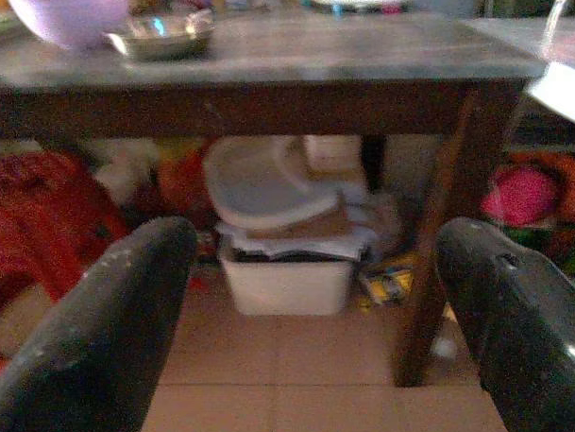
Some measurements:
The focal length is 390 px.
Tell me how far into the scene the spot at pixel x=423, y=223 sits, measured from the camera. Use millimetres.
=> The camera is 630 mm from the spot at pixel x=423, y=223.
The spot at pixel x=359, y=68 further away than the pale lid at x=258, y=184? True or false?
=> false
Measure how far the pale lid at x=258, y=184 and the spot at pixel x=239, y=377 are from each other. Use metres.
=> Best guess: 0.461 m.
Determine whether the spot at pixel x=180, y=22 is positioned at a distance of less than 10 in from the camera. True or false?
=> false
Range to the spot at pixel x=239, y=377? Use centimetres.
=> I'd say 87.7 cm.
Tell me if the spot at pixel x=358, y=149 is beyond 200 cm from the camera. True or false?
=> false
